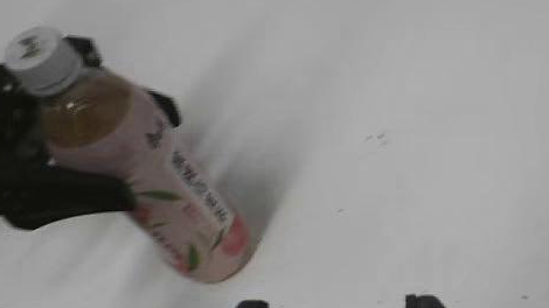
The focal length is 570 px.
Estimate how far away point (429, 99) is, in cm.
50.8
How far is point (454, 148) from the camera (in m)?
0.474
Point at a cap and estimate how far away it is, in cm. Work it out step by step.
Position in the image: (39, 60)
Edge pixels: (18, 79), (71, 41)
Size in the image = sqrt((71 - 18)^2 + (79 - 41)^2) = 65 px
Physical size: about 3.3 cm
Depth = focal length * physical size / size in the image = 570 * 3.3 / 65 = 28.9 cm
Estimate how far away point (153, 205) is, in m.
0.356
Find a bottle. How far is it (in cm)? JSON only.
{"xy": [171, 182], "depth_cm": 35.6}
